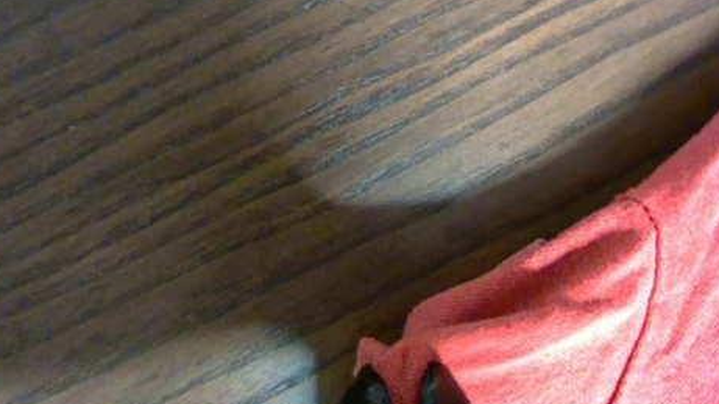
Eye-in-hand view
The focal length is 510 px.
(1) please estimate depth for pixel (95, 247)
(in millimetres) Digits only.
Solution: 107
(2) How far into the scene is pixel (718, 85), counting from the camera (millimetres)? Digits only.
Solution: 122
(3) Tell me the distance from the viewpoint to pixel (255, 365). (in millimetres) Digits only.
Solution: 115
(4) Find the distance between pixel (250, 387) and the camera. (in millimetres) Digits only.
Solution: 115
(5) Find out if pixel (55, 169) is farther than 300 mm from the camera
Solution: No.
